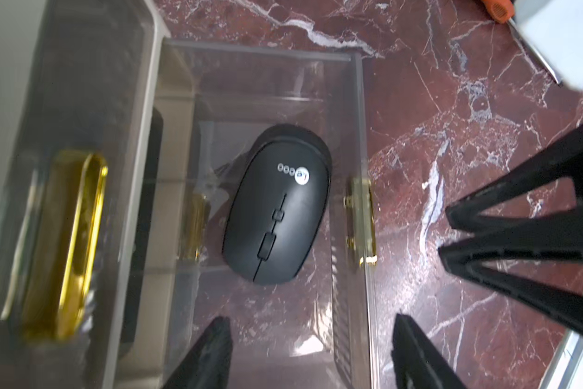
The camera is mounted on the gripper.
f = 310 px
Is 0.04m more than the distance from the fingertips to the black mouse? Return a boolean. False
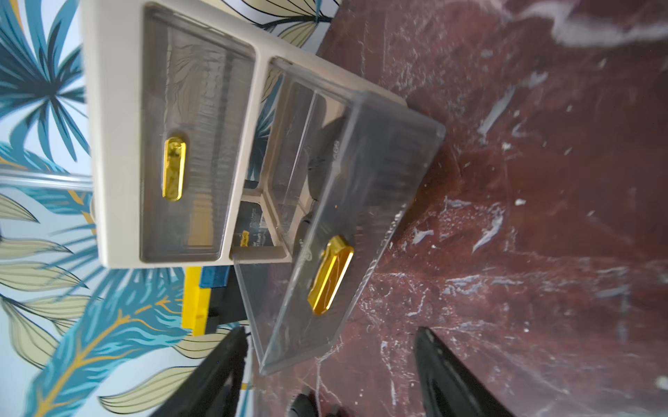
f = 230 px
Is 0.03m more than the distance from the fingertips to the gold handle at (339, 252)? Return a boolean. False
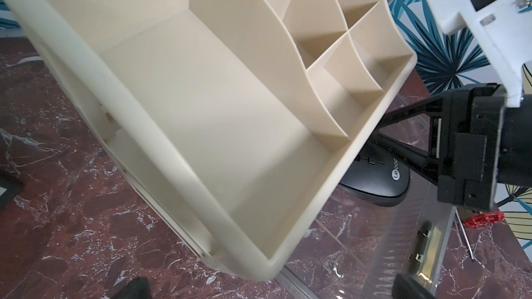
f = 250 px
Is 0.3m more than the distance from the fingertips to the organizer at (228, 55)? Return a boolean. True
